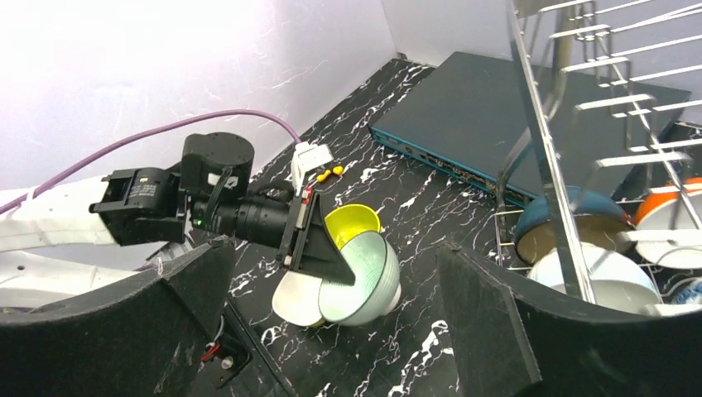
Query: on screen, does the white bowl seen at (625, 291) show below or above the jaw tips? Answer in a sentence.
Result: The white bowl seen at (625, 291) appears below the jaw tips in the picture.
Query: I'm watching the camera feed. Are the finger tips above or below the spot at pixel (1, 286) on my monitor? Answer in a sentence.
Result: In the shot, the finger tips are above the spot at pixel (1, 286).
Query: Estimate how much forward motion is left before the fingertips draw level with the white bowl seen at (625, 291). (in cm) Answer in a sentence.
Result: The fingertips would draw even with the white bowl seen at (625, 291) after a forward move of 7.2cm.
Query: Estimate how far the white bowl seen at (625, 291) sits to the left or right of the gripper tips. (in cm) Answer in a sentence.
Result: Centering the tool tip on the white bowl seen at (625, 291) calls for a sideways translation of 28.0cm to the right.
